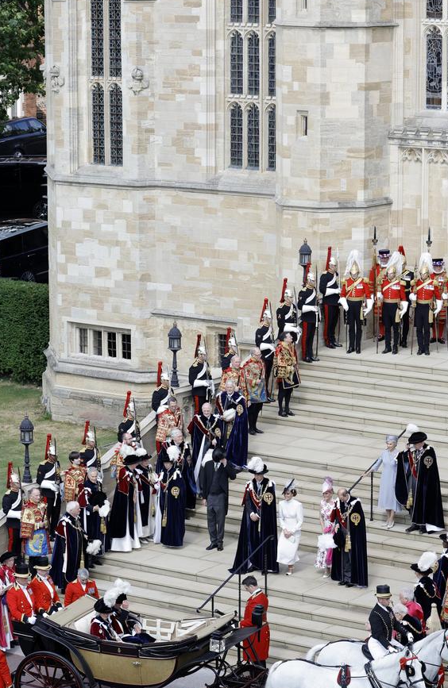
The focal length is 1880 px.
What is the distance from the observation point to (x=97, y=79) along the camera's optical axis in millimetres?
38211

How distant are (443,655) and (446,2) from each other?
14938mm

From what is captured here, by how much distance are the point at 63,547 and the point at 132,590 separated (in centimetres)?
124

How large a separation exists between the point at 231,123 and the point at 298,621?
13.0m

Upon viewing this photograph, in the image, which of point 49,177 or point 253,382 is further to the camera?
point 49,177

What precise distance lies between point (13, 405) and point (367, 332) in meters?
9.21

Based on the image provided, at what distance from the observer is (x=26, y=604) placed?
26882mm

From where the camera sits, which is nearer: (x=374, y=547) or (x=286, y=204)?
(x=374, y=547)

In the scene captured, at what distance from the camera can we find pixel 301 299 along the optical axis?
33.6 metres

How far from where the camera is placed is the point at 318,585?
1094 inches

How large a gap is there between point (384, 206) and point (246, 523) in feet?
29.0

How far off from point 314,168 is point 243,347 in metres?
4.24

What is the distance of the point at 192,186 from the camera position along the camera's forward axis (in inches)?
1460

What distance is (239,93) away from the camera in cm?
3682

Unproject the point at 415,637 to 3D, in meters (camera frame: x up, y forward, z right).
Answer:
(-3.85, 24.59, 2.50)

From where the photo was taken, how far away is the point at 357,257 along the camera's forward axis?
34.0 metres

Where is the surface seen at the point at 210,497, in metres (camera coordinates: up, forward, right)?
(-2.38, 29.14, -0.22)

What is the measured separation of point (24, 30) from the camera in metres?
46.8

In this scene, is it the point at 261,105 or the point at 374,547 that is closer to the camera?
the point at 374,547

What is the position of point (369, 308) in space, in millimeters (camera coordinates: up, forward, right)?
(639, 33657, 2607)

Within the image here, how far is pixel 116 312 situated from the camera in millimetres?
38388
